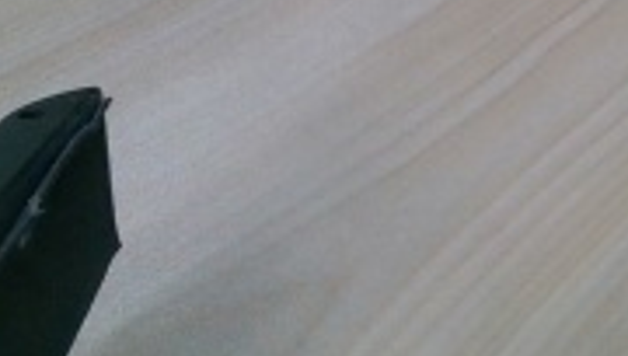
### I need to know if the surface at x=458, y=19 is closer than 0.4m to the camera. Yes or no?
yes

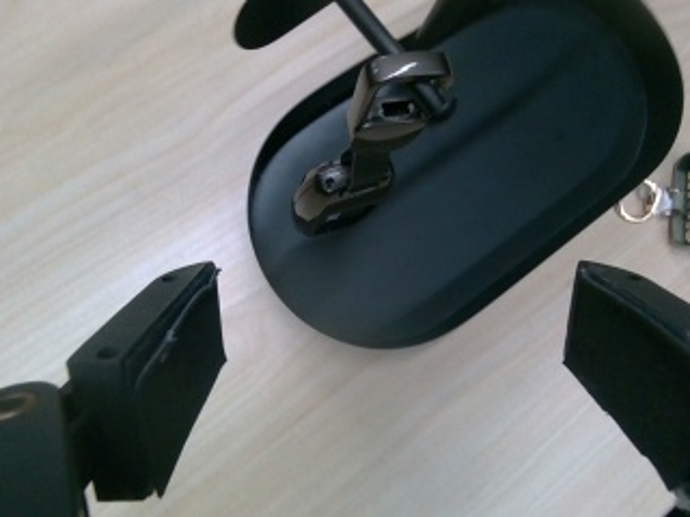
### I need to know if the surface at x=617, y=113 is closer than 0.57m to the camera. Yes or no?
yes

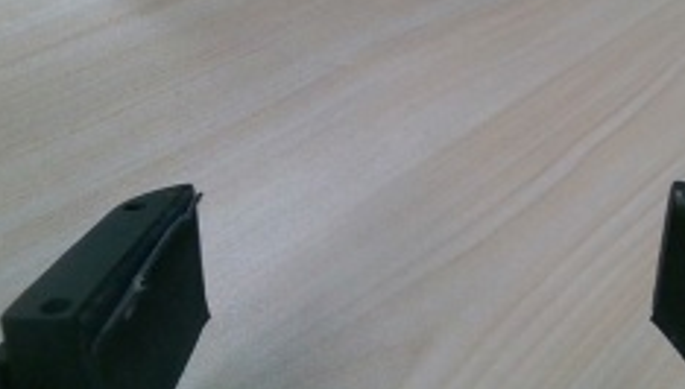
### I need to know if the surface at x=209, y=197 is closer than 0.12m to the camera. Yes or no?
no

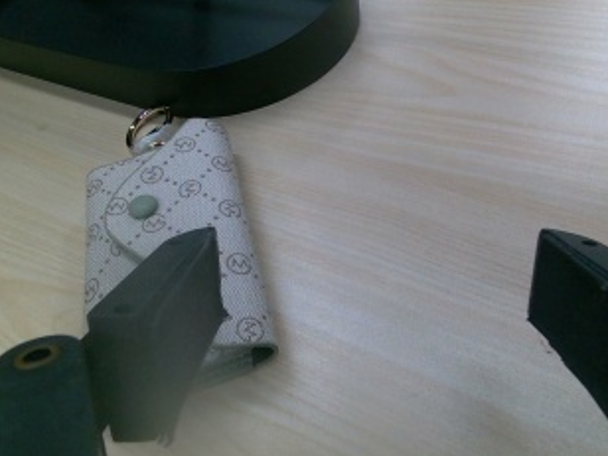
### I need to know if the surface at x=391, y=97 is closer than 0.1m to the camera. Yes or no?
no

